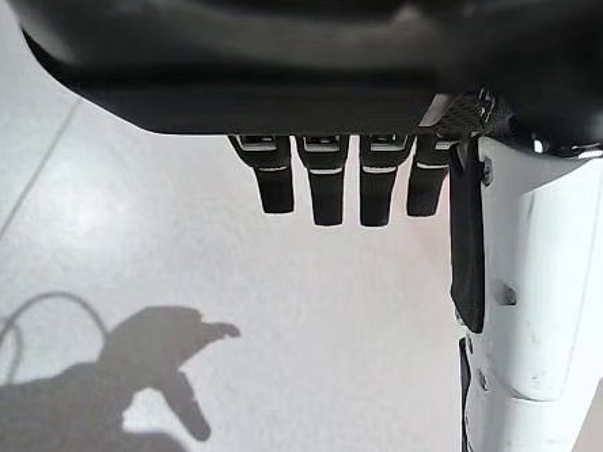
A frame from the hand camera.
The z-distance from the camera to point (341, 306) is 66cm.
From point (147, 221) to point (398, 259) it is 39cm.
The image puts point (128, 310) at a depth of 55cm.
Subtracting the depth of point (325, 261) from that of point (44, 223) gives -12cm.
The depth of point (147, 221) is 61cm.
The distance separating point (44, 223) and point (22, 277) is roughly 7cm.
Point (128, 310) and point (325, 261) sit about 28cm from each other.
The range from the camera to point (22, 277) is 53cm.
